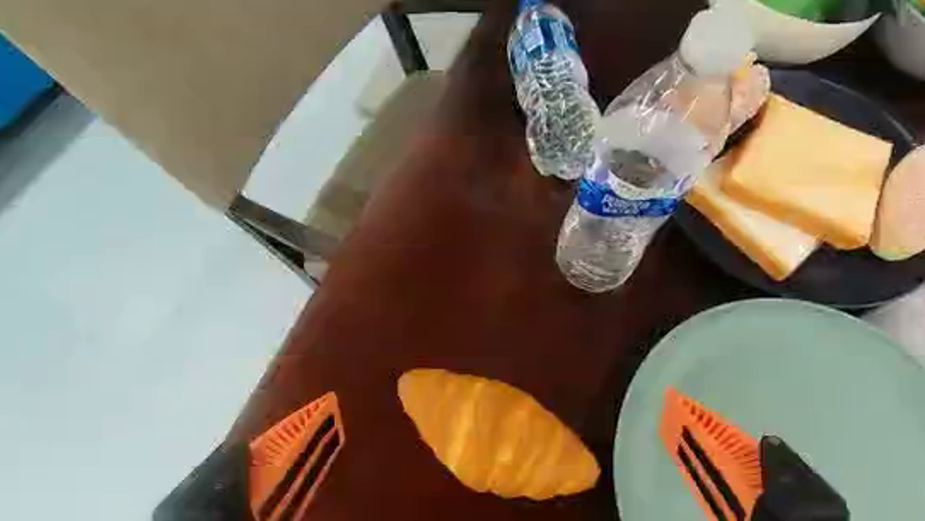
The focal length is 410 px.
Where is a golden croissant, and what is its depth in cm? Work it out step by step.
Location: (500, 436)
Opposite edges: (412, 370), (565, 496)
Size in pixels = sqrt((565 - 412)^2 + (496 - 370)^2) = 198 px
True size ≈ 13.0 cm
Depth = focal length * true size / size in pixels = 410 * 13.0 / 198 = 26.9 cm
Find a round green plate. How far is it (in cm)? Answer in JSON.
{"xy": [895, 405], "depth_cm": 29.1}
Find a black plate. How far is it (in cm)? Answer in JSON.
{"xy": [852, 280], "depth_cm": 32.6}
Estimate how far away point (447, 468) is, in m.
0.287
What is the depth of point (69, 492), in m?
0.973
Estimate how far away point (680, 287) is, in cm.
33.7
